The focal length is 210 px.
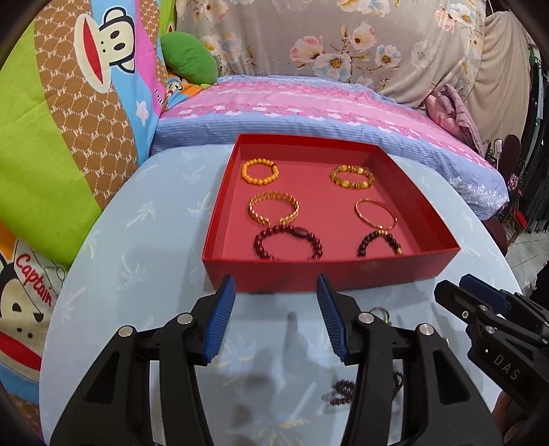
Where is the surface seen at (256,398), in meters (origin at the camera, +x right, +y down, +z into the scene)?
(-0.013, 0.124, 0.111)

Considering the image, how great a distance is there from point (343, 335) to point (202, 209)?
22.3 centimetres

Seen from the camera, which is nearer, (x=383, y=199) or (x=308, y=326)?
(x=308, y=326)

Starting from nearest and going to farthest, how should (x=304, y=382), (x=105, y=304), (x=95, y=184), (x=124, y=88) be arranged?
(x=304, y=382), (x=105, y=304), (x=95, y=184), (x=124, y=88)

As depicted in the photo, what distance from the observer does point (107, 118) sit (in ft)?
0.758

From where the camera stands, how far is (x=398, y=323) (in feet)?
0.500

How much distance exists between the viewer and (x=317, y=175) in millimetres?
317

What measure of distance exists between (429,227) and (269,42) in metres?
1.139

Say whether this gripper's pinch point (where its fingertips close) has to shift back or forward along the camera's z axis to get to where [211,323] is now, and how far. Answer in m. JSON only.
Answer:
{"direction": "back", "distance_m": 0.055}

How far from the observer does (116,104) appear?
0.247 m

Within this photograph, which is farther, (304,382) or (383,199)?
(383,199)

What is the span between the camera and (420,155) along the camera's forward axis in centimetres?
43.8

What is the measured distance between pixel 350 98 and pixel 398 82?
498 mm

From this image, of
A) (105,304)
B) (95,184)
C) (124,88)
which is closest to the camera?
(105,304)

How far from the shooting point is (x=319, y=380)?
0.401 ft

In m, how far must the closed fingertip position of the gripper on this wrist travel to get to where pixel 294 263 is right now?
0.019

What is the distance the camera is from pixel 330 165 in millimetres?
343

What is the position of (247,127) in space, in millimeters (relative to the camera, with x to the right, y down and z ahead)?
(-58, -206, 420)

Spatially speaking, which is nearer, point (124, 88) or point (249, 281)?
point (249, 281)

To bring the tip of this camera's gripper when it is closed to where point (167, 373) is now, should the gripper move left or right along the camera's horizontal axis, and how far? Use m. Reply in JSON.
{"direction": "left", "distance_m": 0.033}

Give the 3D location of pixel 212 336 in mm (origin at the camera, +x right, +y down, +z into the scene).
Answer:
(-25, 45, 73)

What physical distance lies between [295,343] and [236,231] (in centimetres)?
13.0

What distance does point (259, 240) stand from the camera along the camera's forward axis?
0.212 m

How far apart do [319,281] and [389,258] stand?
7.2 cm

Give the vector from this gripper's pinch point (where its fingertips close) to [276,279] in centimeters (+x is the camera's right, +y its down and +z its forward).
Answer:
(0.2, 0.8, 2.5)

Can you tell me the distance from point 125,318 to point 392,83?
4.765ft

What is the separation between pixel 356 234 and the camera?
230 millimetres
